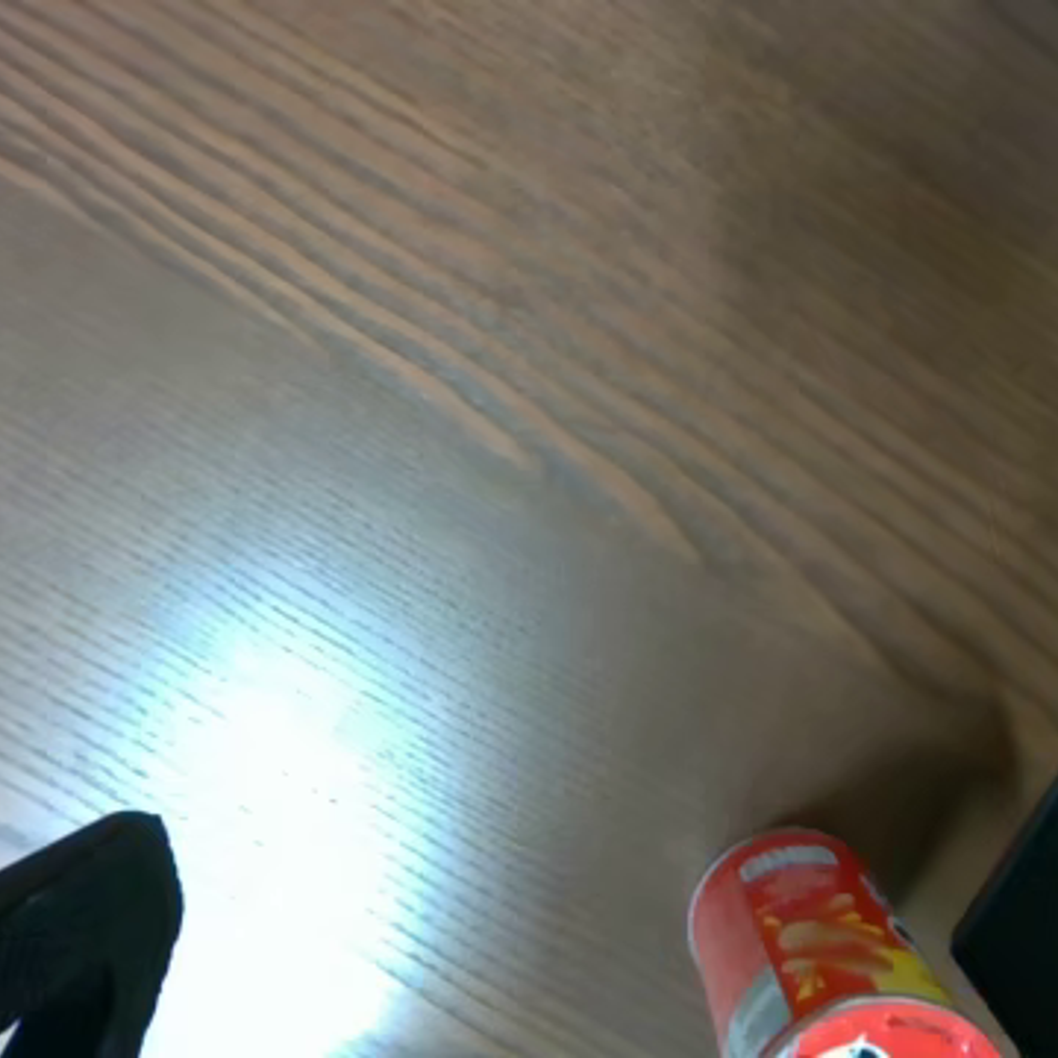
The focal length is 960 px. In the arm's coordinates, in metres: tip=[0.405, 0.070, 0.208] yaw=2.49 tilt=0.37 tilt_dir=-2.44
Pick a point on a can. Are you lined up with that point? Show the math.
Can: at (824, 988)
Where the gripper would land: (559, 568)
Offset right in the picture ≈ 0.064 m
Offset up in the picture ≈ -0.094 m
Picture right, in the arm's axes = (cos(yaw), sin(yaw)) = (cos(2.49), sin(2.49)) = (-0.795, 0.606)
Picture up, in the arm's axes = (-sin(yaw), cos(yaw)) = (-0.606, -0.795)
Move = offset right * picture right + offset up * picture up = 0.064 * (-0.795, 0.606) + (-0.094) * (-0.606, -0.795) = (0.006, 0.114) m
Goal = tip + move = (0.405, 0.070) + (0.006, 0.114) = (0.411, 0.184) m
Distance to move = sqrt(0.006^2 + 0.114^2) = 0.114 m
Lined up (within 0.02 m)? 0.114 >= 0.02, so no
